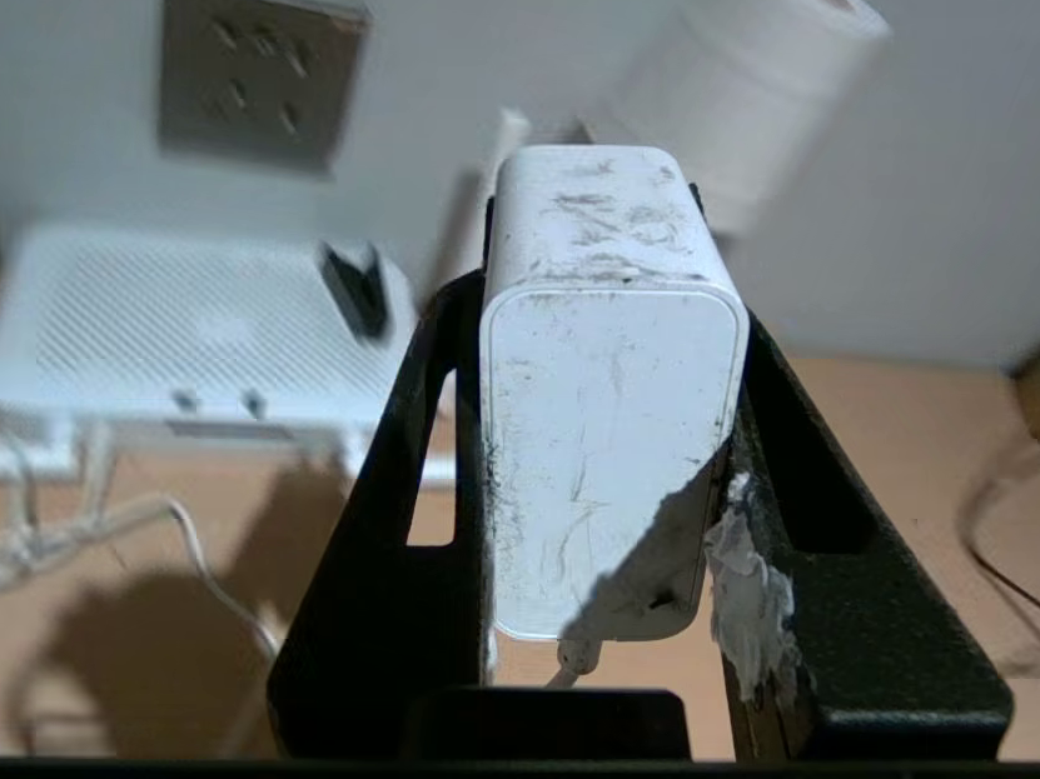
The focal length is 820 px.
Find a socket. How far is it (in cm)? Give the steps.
Position in the image: (260, 68)
Edge pixels: (159, 56), (353, 93)
Apparent size = sqrt((353 - 159)^2 + (93 - 56)^2) = 197 px
Actual size: about 8.6 cm
Depth = focal length * actual size / apparent size = 820 * 8.6 / 197 = 35.8 cm
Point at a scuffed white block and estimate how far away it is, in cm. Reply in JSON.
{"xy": [611, 378], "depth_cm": 9.4}
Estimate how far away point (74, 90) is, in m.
0.368
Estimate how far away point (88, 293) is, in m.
0.423
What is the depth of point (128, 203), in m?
0.422
